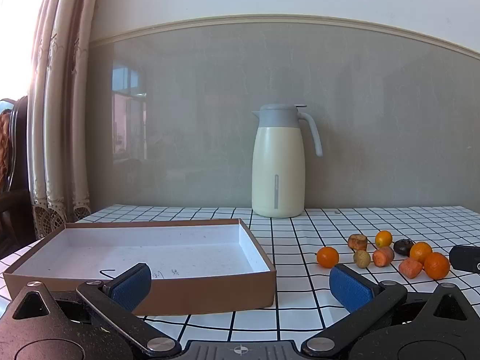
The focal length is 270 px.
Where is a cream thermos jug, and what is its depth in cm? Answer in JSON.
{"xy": [278, 170], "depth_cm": 63.3}
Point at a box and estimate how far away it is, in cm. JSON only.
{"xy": [206, 267], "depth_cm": 39.6}
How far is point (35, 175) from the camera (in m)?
0.651
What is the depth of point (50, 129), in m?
0.637
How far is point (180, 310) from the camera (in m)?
0.277
